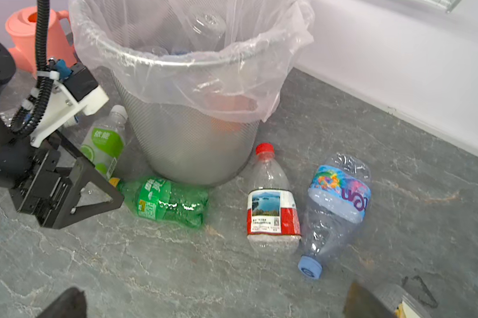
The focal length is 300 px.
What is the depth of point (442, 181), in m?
0.544
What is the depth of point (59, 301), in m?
0.086
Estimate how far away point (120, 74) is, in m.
0.308
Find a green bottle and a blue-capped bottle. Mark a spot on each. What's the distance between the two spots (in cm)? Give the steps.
Green bottle: at (158, 199), depth ~ 44.9 cm
Blue-capped bottle: at (339, 191), depth ~ 47.0 cm
Offset across the image ~ 27.6 cm
Depth offset = 47.0 - 44.9 = 2.1 cm
Distance = sqrt(offset across the image**2 + depth offset**2) = sqrt(27.6**2 + 2.1**2) = 27.7 cm
